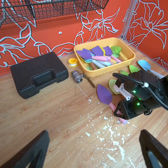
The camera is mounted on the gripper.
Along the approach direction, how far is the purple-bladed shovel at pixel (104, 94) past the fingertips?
13.3 inches.
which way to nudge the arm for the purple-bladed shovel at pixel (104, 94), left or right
Right.
